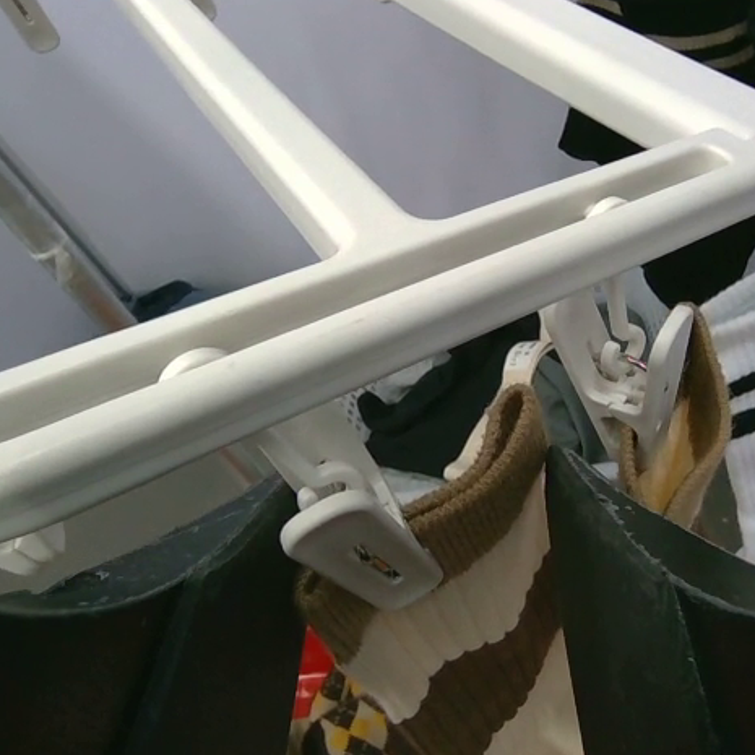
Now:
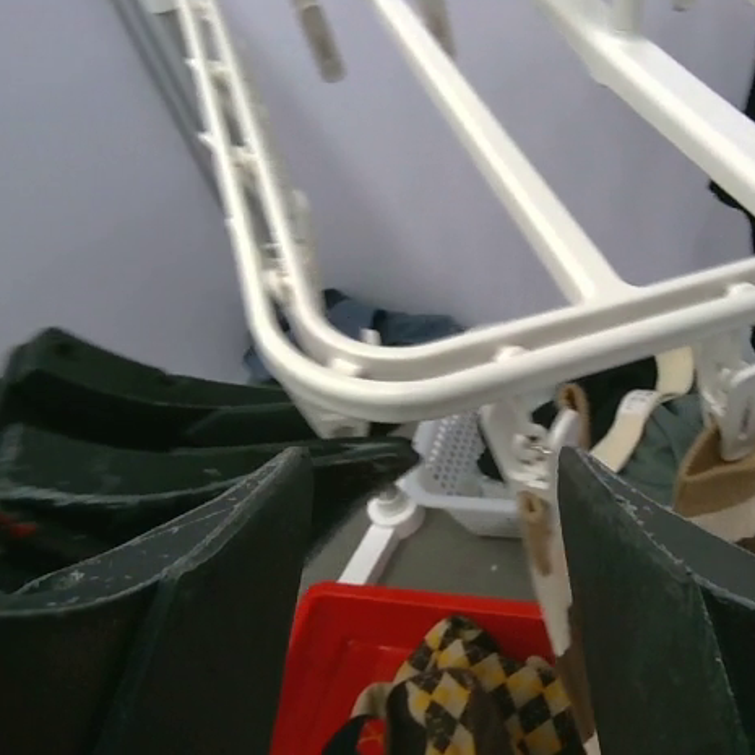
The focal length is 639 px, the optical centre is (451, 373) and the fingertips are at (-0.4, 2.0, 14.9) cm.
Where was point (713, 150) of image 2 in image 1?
[535, 45]
